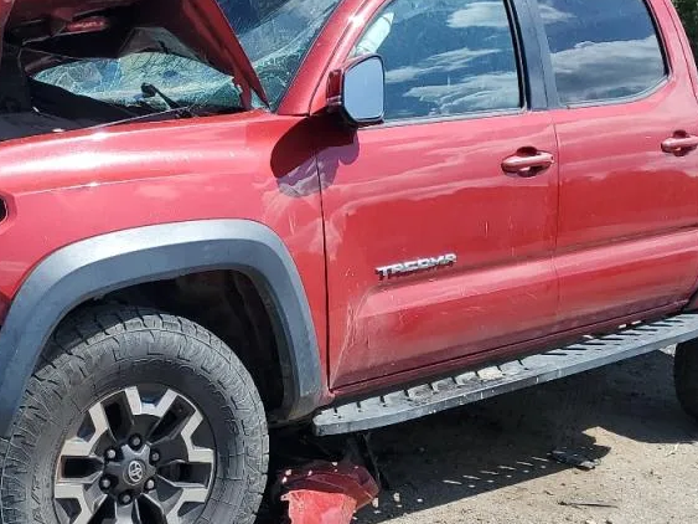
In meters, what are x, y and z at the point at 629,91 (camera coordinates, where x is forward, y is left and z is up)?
(5.34, -1.11, 0.68)

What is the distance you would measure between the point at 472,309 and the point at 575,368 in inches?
24.2

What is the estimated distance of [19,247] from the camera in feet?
11.2

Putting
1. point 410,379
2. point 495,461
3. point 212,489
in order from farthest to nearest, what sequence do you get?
point 495,461, point 410,379, point 212,489

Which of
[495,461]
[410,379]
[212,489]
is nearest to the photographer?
[212,489]

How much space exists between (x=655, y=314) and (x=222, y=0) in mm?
2234

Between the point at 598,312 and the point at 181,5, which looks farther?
the point at 598,312

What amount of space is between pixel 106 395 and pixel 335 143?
3.64 feet

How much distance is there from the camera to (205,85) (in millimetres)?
4367

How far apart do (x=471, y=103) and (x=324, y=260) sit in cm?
97

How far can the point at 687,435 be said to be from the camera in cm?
616

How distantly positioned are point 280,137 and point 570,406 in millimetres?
2852

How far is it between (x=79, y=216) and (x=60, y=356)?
0.39m

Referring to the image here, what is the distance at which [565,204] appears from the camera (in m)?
4.90

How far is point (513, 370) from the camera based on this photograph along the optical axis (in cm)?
486

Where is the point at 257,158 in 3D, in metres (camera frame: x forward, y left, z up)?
(3.94, 0.28, 0.31)

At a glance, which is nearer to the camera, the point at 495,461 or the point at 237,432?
the point at 237,432

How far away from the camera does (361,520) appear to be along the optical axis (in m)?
4.75

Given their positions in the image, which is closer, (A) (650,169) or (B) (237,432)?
(B) (237,432)

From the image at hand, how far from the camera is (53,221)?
3488 mm

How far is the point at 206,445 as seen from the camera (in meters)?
3.82

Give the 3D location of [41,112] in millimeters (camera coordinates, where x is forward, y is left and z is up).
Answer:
(4494, 1074, 523)

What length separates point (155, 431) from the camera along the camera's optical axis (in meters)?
3.75
